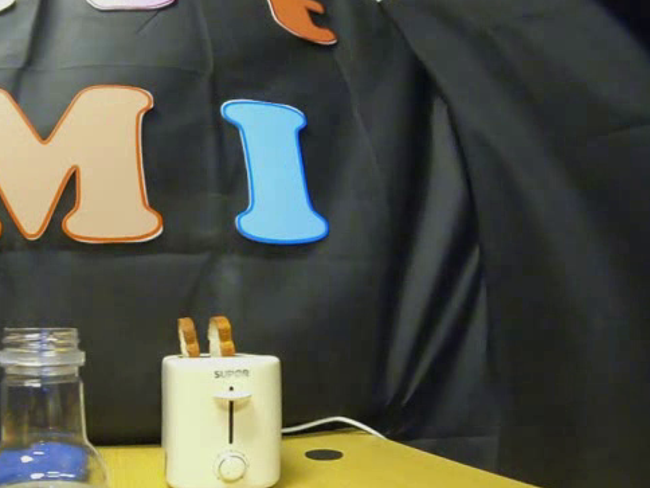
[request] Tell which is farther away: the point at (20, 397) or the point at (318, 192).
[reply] The point at (318, 192) lies farther out.
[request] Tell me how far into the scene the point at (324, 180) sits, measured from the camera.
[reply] Depth: 77.0 cm.
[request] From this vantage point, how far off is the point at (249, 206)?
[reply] It's roughly 68.7 cm from the lens.
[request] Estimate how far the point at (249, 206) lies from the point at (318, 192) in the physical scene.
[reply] roughly 13.6 cm
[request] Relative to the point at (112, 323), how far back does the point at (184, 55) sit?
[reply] Roughly 16.8 cm.
